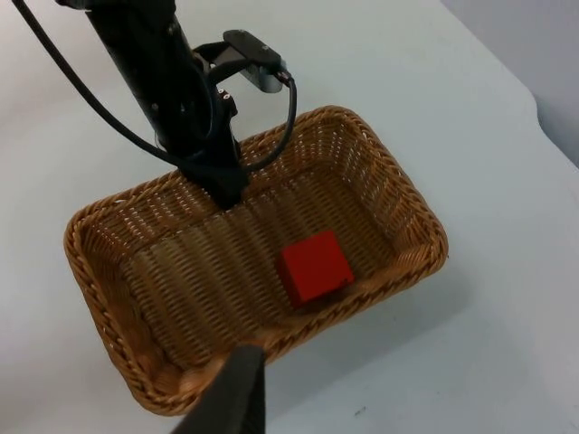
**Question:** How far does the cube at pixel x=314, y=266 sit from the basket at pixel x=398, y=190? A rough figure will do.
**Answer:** roughly 0.12 m

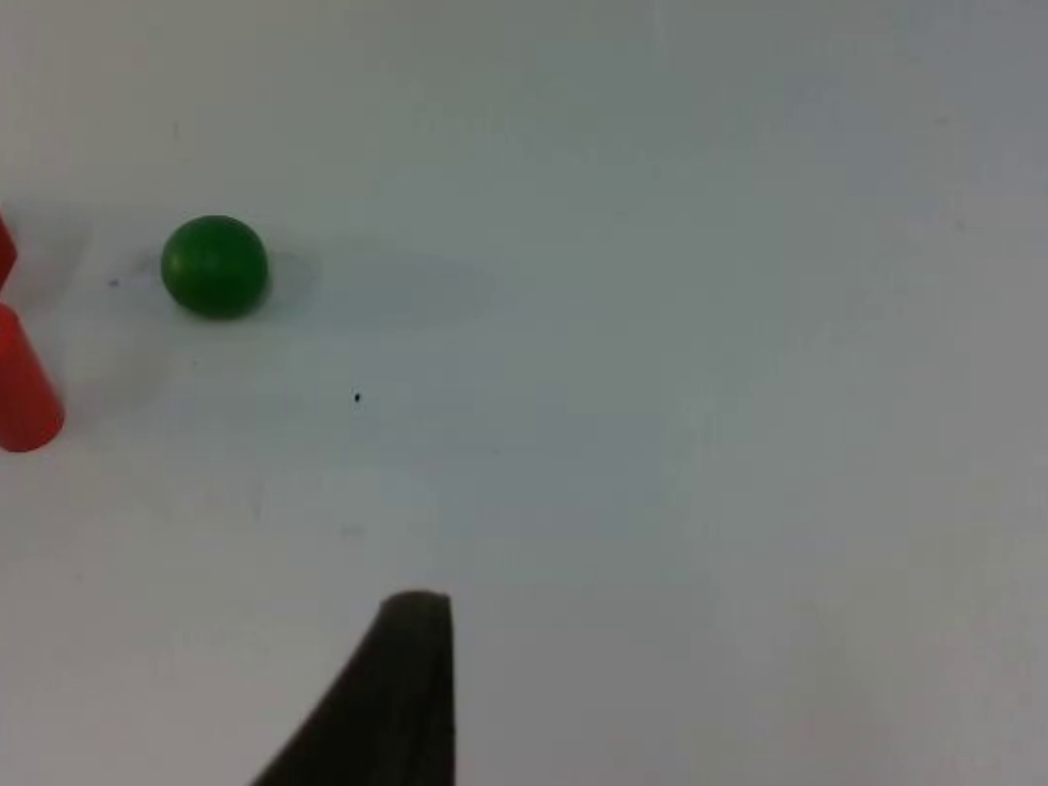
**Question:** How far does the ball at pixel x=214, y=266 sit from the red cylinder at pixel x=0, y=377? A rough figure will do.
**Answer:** roughly 0.10 m

